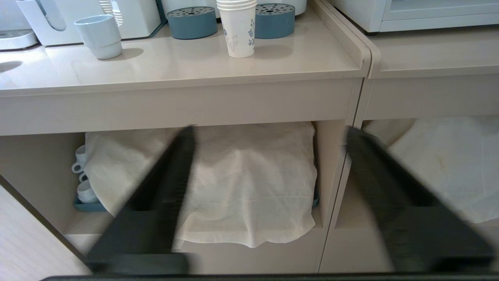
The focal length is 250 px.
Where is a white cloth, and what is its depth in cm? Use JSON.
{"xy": [250, 197], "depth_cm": 72.0}
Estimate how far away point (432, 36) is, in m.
0.51
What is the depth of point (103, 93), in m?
0.46
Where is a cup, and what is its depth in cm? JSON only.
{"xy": [96, 26], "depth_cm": 49.5}
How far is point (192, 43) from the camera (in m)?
0.58
